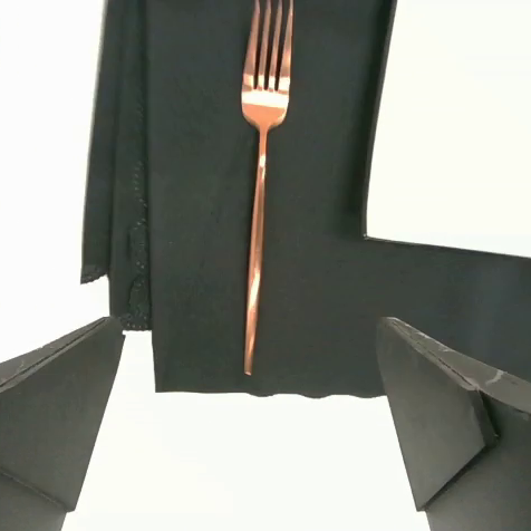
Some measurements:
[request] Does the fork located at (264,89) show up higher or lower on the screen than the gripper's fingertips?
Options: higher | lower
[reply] higher
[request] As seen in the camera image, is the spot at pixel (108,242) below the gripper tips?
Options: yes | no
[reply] no
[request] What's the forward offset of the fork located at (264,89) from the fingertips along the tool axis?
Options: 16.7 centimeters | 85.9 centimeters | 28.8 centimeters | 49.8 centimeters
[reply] 16.7 centimeters
